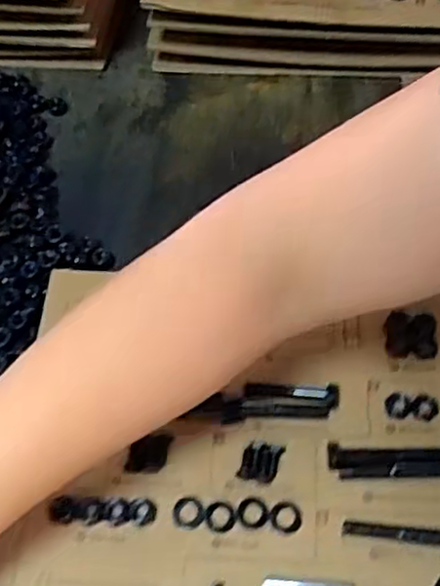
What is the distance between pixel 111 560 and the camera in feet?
1.35

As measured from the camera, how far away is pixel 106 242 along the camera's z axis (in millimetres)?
550

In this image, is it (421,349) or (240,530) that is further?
(421,349)

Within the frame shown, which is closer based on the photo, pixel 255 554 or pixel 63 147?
pixel 255 554

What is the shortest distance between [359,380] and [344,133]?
0.631ft

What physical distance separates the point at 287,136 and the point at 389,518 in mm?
332

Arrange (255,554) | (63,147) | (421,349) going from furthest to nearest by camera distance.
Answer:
(63,147), (421,349), (255,554)

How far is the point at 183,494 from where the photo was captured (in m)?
0.43

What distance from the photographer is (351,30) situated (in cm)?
57.1

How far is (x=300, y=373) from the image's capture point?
1.493ft

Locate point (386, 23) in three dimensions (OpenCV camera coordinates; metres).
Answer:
(0.139, -0.224, 0.564)

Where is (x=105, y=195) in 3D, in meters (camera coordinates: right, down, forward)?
(-0.095, -0.082, 0.574)

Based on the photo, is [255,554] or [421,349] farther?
[421,349]

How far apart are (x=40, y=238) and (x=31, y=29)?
0.21 metres

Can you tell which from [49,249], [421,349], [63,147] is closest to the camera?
[421,349]

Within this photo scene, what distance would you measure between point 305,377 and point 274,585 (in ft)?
0.43

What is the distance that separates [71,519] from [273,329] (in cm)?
19.0

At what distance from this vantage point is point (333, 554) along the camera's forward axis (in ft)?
1.32

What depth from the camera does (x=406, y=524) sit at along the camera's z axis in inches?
15.99

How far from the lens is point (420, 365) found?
45.3 cm

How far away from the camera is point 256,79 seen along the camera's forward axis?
2.090ft

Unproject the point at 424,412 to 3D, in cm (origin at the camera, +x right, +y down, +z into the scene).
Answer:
(13.1, 7.7, 43.4)
